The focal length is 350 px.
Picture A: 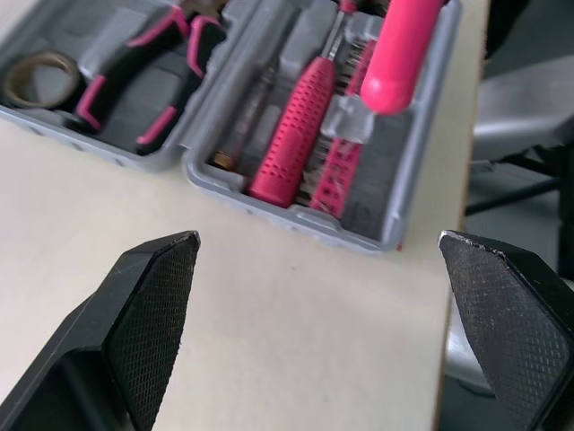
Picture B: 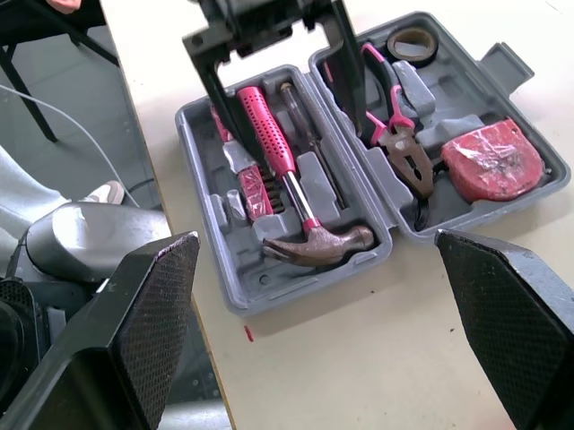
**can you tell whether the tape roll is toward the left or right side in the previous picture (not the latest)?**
Left

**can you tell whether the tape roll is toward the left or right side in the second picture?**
Right

